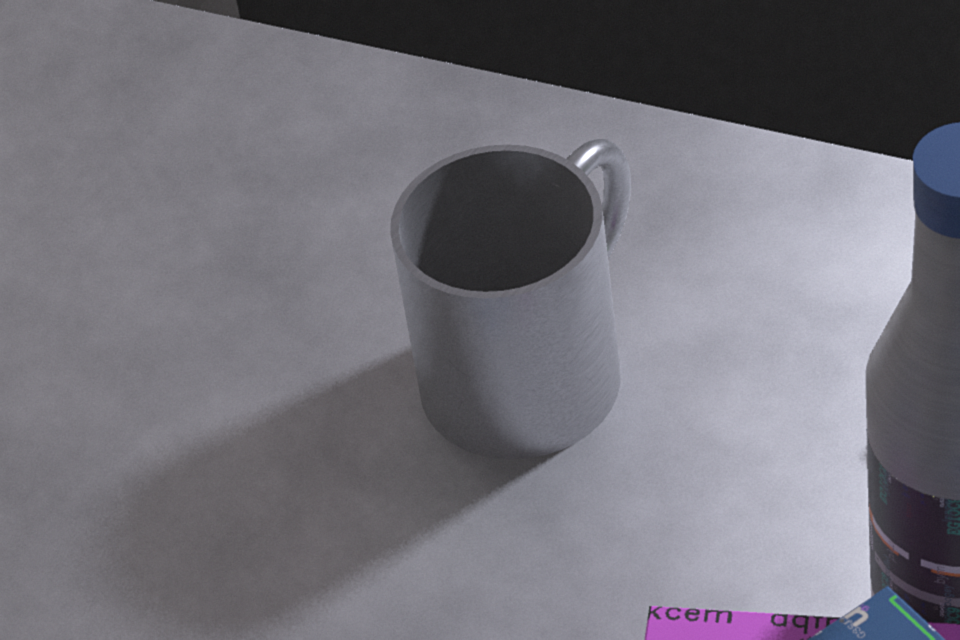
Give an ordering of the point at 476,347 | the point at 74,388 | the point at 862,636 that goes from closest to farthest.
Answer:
the point at 862,636, the point at 476,347, the point at 74,388

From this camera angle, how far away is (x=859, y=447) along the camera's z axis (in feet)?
3.71

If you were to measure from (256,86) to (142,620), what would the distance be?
270mm

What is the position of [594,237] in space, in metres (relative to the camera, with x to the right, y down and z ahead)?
(0.039, -0.028, 1.096)

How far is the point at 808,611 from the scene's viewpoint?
1085mm

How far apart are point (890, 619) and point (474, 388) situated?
0.27 meters

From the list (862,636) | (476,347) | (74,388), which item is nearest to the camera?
(862,636)

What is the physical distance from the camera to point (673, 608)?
1.02 metres

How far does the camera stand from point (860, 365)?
1157mm

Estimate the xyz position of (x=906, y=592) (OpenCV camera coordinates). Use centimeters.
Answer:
(13.6, 8.7, 101.0)

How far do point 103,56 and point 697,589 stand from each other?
376 mm

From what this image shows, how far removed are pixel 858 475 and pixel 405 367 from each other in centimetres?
17.5

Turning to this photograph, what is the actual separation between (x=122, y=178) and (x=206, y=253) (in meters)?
0.06

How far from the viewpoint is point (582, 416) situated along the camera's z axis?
1.14 m

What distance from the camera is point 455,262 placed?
116.3cm

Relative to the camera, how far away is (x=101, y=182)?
126.4cm

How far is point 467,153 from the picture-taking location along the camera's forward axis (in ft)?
3.71

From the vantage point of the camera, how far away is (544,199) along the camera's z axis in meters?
1.14

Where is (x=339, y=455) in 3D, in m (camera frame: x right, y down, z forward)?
(-0.051, 0.049, 1.155)

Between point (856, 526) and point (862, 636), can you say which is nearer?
point (862, 636)

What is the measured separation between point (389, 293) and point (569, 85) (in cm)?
55.3

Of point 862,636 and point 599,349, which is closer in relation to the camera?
point 862,636
